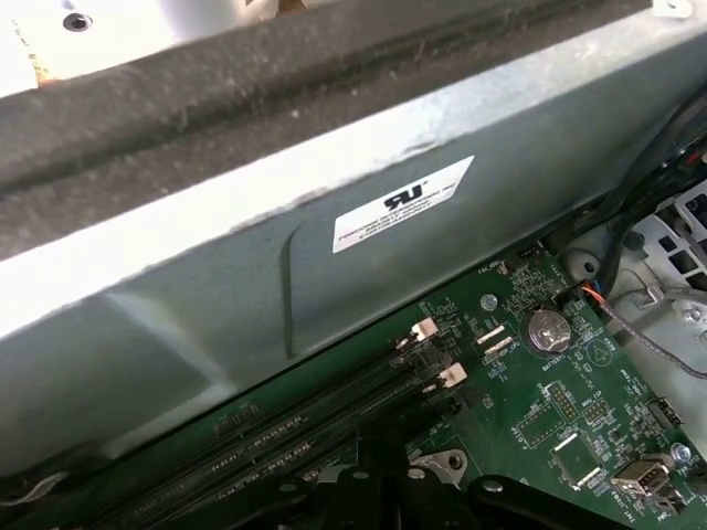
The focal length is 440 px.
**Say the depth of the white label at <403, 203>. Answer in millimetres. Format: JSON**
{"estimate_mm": 85}

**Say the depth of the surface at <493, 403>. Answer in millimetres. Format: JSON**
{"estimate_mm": 182}

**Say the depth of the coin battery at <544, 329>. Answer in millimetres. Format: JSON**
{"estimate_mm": 191}

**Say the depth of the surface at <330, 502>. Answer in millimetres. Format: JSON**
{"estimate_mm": 91}

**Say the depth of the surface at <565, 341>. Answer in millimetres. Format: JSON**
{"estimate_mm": 191}

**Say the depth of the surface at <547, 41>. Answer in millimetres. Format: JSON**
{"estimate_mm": 47}

